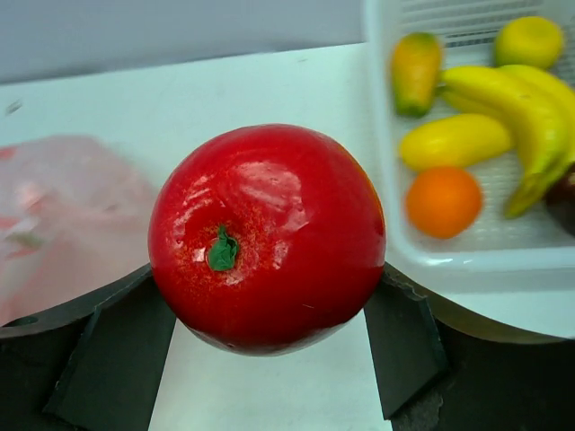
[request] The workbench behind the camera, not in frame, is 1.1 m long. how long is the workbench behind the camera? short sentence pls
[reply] The workbench behind the camera is 1.1 m long.
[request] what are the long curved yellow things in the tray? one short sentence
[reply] They are bananas, or realistic imitations of them.
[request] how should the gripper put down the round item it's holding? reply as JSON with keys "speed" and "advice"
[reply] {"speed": "slow", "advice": "Lower it until it is supported, then open the fingers gently so it doesn't roll away."}
[request] Which one's further back, the glossy red apple near column 267, row 235 or the orange near column 444, row 201?
[reply] orange
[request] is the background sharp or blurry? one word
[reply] Blurry
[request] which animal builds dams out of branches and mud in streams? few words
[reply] The beaver
[request] Given 20 centimetres, is the round yellow lemon near column 530, row 40 nearer the camera than that?
[reply] No.
